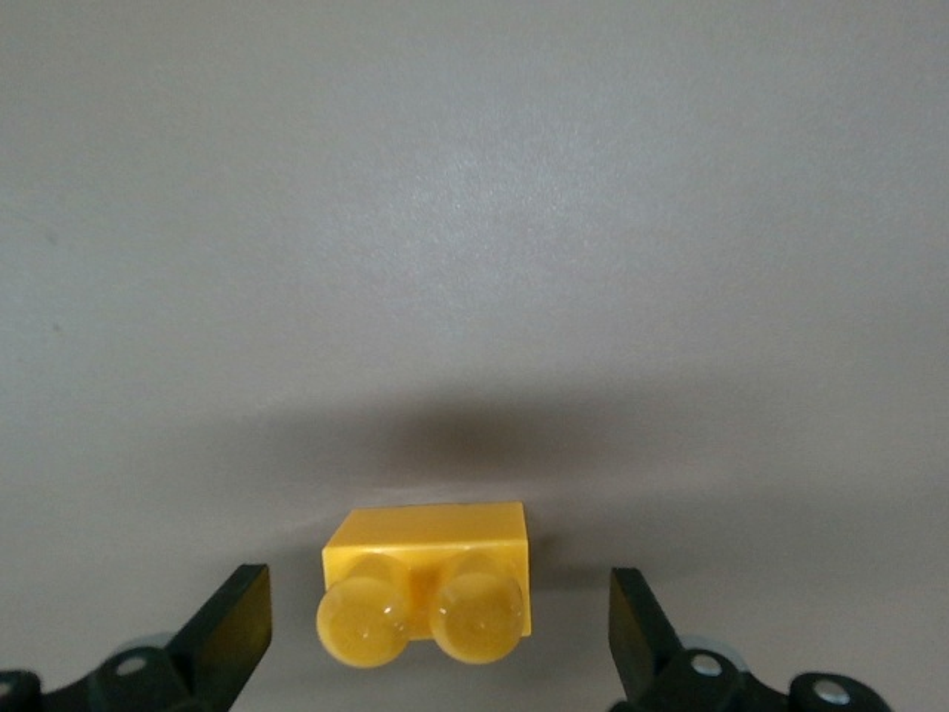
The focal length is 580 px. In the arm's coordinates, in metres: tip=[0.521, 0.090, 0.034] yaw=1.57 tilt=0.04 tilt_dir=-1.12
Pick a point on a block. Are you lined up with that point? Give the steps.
Block: pixel (427, 602)
Spot straight below the gripper: (443, 579)
Offset right in the picture ≈ -0.004 m
Offset up in the picture ≈ -0.005 m
Picture right, in the arm's axes = (cos(yaw), sin(yaw)) = (cos(1.57), sin(1.57)) = (0.001, 1.000)
Picture up, in the arm's axes = (-sin(yaw), cos(yaw)) = (-1.000, 0.001)
Move = offset right × picture right + offset up × picture up = -0.004 × (0.001, 1.000) + (-0.005) × (-1.000, 0.001) = (0.005, -0.004) m
Target = tip + move = (0.521, 0.090) + (0.005, -0.004) = (0.526, 0.086) m
Length of the move = √(0.005² + (-0.004)²) = 0.006 m
Lined up (within 0.02 m)? 0.006 < 0.02, so yes
